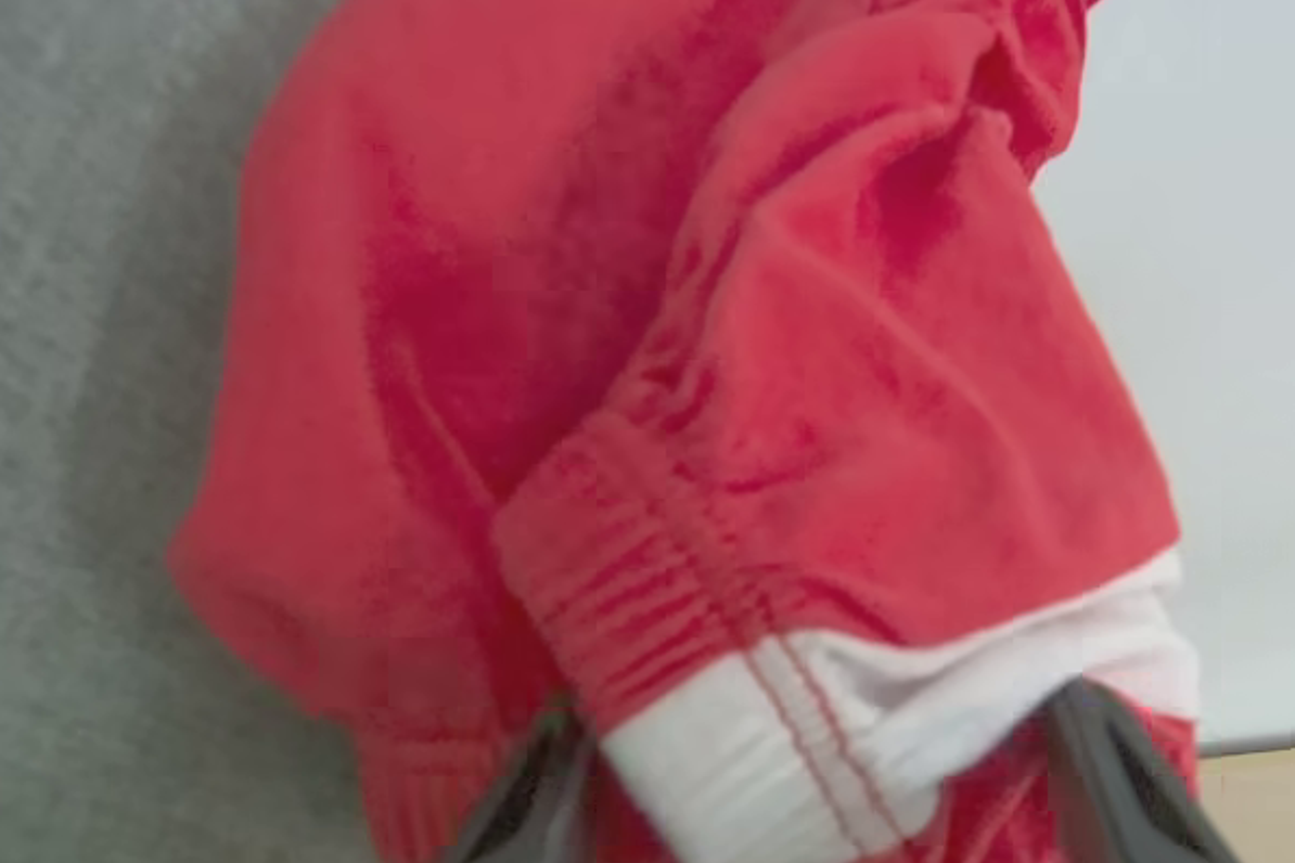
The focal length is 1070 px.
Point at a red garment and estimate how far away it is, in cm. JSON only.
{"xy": [684, 452], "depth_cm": 9.4}
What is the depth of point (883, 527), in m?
0.10
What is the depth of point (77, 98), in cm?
10.0
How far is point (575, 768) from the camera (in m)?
0.09
